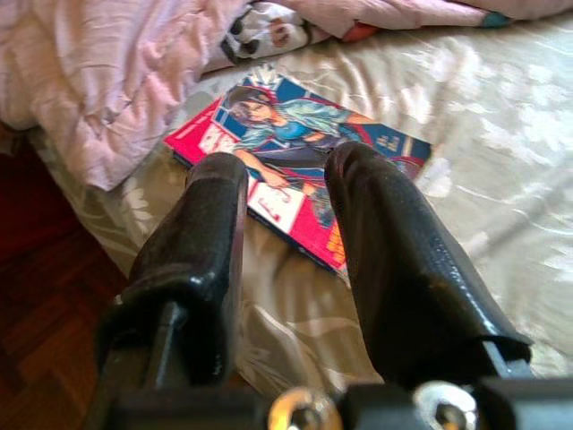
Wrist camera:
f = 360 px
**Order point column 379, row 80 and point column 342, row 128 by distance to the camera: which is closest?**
Point column 342, row 128 sits closer.

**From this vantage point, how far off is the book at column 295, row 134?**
Approximately 34.0 centimetres.

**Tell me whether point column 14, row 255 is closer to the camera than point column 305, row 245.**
No.

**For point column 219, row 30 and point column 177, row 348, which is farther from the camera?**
Point column 219, row 30, I'd say.

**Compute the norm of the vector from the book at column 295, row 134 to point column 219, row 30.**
Around 13.9 centimetres.

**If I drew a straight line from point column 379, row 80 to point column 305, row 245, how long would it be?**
It's about 22.9 centimetres.

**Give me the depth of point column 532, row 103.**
Estimated at 37.9 centimetres.

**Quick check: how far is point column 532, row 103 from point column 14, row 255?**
Around 95.3 centimetres, point to point.

